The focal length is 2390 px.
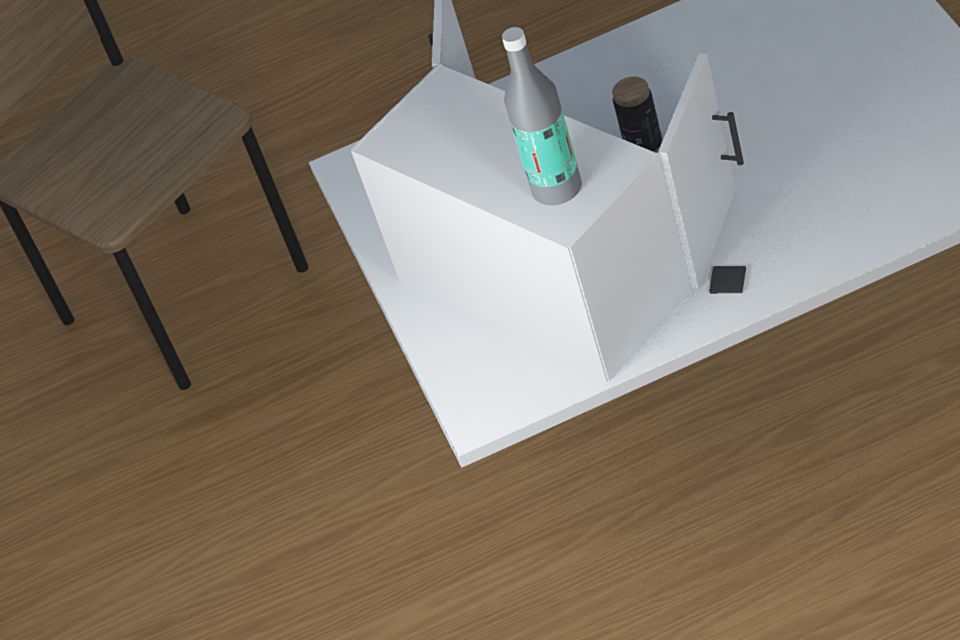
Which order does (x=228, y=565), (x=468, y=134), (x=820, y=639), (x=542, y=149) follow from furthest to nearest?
(x=228, y=565)
(x=820, y=639)
(x=468, y=134)
(x=542, y=149)

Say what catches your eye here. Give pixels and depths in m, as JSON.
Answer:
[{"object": "jar", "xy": [636, 113], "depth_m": 3.871}, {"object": "bottle", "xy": [539, 126], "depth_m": 3.371}]

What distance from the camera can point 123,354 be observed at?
16.994ft

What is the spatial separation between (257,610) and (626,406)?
83.1 centimetres

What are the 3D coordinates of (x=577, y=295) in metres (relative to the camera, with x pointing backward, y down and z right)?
(-3.503, -0.036, 0.143)

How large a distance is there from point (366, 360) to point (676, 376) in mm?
669

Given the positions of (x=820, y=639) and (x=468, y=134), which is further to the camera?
(x=820, y=639)

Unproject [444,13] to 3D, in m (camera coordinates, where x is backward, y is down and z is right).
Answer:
(-3.854, -0.494, -0.057)

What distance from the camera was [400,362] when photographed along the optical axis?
4979 millimetres

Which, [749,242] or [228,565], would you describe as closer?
[749,242]

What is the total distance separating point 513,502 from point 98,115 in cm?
121.6

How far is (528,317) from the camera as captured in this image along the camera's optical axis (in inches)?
144.13

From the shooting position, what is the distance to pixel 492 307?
372.0 cm

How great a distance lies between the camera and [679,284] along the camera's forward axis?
3691 mm

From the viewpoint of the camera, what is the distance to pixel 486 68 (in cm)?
553.3

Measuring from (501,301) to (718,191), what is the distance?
15.37 inches

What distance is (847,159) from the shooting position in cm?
383.6

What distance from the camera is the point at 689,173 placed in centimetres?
361.4
